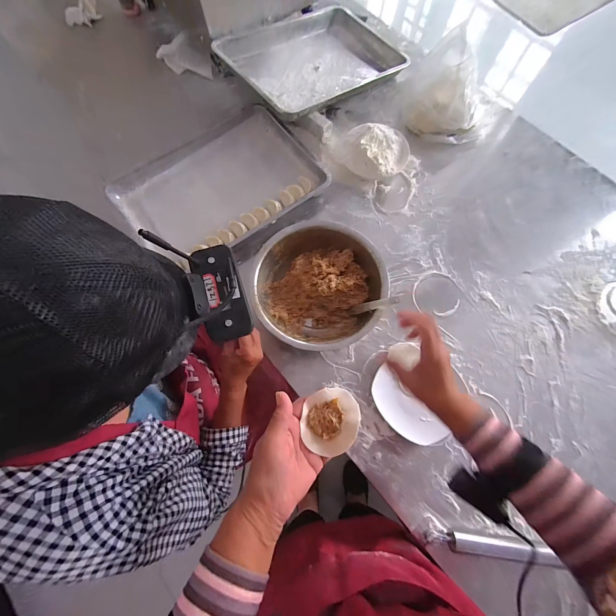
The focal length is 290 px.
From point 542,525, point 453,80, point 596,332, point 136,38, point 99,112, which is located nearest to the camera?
point 542,525

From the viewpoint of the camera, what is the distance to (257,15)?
81.3cm

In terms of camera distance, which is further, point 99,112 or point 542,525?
point 99,112

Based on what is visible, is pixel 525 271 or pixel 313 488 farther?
pixel 313 488

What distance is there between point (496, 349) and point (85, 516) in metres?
0.747

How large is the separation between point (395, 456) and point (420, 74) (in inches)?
39.22

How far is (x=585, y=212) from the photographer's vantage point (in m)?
0.754

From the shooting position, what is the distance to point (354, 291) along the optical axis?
2.123ft

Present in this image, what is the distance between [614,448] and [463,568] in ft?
1.286

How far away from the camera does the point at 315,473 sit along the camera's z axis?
0.333 meters

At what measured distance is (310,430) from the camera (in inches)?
13.54

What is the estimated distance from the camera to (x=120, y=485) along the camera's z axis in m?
0.318

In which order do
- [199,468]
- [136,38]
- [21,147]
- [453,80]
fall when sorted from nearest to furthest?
[199,468] < [453,80] < [136,38] < [21,147]

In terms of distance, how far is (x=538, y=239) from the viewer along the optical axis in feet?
2.331

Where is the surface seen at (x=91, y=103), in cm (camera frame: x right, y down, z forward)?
(-62.9, -59.4, 84.4)

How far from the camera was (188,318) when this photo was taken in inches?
11.18

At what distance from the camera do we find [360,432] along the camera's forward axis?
1.966 feet

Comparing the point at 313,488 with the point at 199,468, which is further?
the point at 313,488

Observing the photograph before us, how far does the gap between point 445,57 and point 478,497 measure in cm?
98.8

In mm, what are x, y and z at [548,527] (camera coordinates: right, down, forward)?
(268, 244, 323)

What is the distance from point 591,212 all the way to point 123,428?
111.4cm

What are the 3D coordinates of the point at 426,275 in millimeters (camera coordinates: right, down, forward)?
(281, -76, 691)

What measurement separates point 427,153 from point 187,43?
0.794 metres
